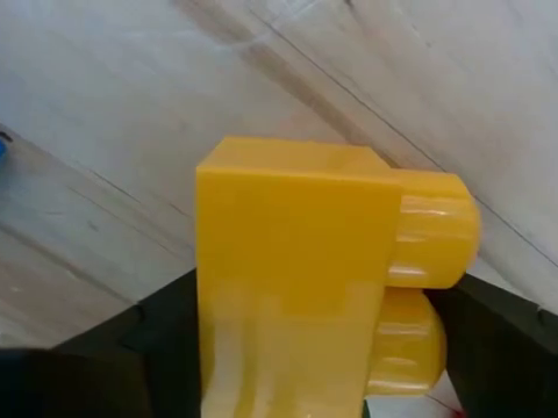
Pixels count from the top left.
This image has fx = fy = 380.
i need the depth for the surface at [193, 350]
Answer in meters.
Depth: 0.079 meters.

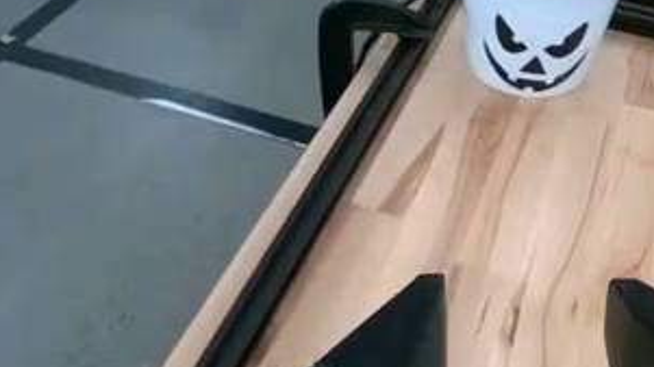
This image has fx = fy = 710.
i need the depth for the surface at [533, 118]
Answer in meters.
Depth: 0.572 meters.

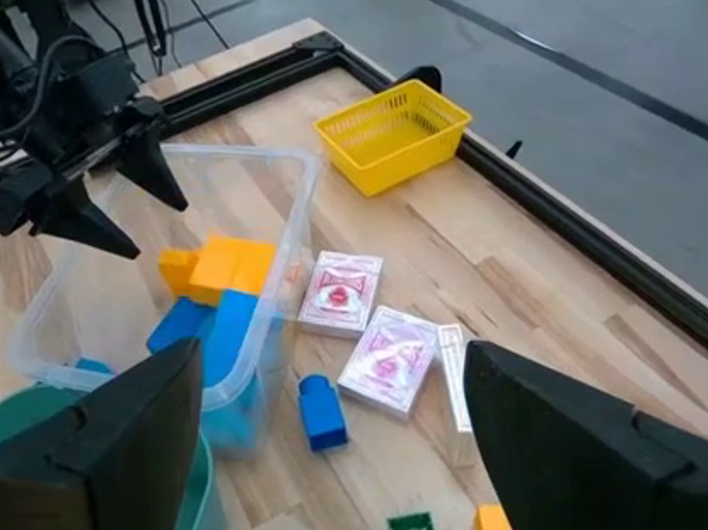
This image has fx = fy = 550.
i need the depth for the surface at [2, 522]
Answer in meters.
Depth: 0.040 meters.

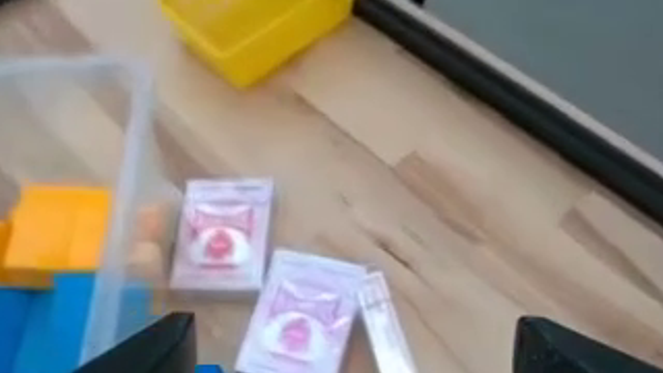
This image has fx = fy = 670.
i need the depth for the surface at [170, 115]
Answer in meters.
Depth: 0.577 meters.

